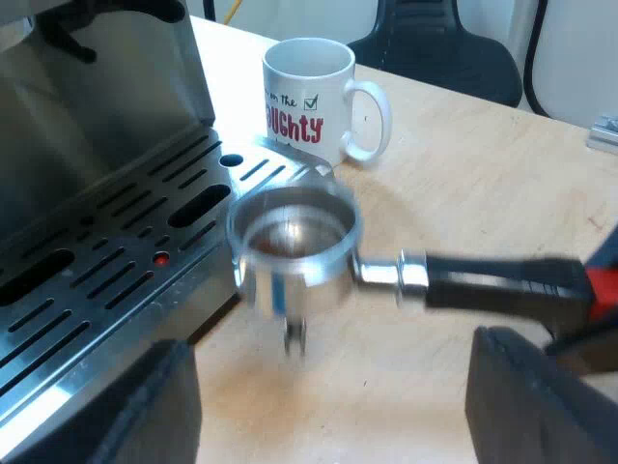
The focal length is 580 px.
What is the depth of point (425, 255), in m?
0.268
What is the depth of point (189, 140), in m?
0.476
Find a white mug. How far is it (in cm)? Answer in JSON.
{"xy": [310, 84], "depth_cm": 48.3}
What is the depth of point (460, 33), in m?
1.423
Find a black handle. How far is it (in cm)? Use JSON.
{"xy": [547, 290], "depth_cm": 25.4}
